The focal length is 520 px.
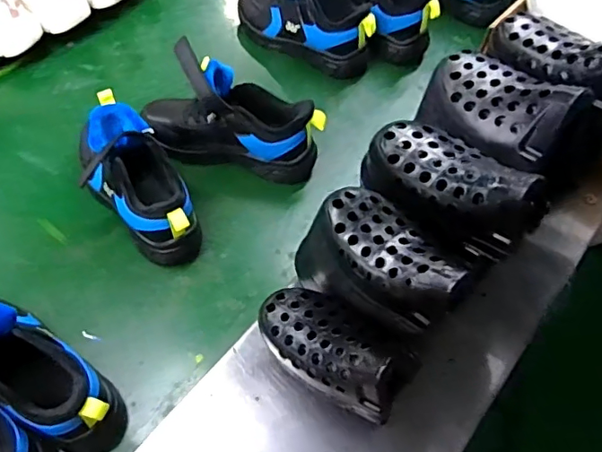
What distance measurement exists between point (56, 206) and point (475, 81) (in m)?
0.504

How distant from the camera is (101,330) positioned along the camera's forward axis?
560mm

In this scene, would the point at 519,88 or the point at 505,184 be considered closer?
the point at 505,184

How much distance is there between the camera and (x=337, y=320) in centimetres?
45.0

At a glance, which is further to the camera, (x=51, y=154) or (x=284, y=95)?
(x=284, y=95)

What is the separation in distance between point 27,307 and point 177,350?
17.8 cm

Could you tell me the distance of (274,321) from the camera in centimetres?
45.8

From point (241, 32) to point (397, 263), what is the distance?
599 mm

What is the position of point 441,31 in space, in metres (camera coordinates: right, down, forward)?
(0.238, -0.333, 0.976)

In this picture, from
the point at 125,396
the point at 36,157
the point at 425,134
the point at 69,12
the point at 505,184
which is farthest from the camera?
the point at 69,12

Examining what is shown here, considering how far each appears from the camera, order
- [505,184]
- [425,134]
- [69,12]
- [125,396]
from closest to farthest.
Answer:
[505,184], [425,134], [125,396], [69,12]

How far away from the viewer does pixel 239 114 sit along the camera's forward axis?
64.1cm

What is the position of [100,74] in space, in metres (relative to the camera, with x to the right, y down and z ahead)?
(-0.311, -0.230, 0.798)

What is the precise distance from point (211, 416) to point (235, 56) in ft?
1.885

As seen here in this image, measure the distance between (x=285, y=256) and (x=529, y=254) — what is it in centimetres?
28.2

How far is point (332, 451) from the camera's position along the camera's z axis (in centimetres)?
49.3

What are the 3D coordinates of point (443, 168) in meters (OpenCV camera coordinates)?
(0.112, -0.045, 0.441)

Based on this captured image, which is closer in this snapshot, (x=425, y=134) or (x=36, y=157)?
(x=425, y=134)

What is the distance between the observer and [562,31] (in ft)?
2.000

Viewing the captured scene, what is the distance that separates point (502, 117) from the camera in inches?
21.10

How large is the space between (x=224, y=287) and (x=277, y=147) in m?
0.189

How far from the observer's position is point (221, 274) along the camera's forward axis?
623 millimetres

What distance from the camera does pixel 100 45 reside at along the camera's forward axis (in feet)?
2.780
